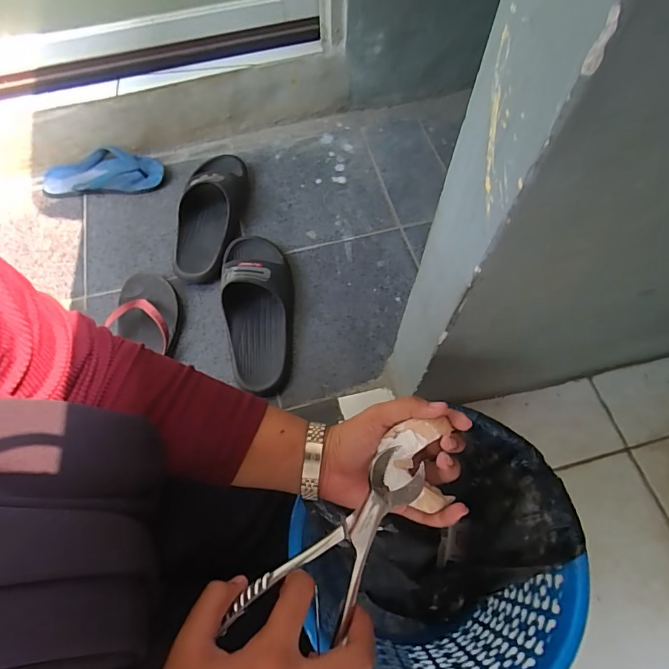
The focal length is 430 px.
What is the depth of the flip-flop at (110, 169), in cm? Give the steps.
Endpoints: (42, 176), (165, 172)
True size ≈ 25.2 cm
Size in the image = √((165 − 42)² + (176 − 172)²) = 123 px
Distance from the camera = focal length × true size / size in the image = 430 × 25.2 / 123 = 88.1 cm
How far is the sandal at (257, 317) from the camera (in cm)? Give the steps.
Endpoints: (256, 236), (256, 394)
True size ≈ 26.3 cm
Size in the image = 394 − 236 = 158 px
Distance from the camera = focal length × true size / size in the image = 430 × 26.3 / 158 = 71.6 cm
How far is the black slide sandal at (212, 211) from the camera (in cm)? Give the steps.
Endpoints: (228, 154), (189, 283)
True size ≈ 25.1 cm
Size in the image = √((228 − 189)² + (283 − 154)²) = 135 px
Distance from the camera = focal length × true size / size in the image = 430 × 25.1 / 135 = 79.9 cm
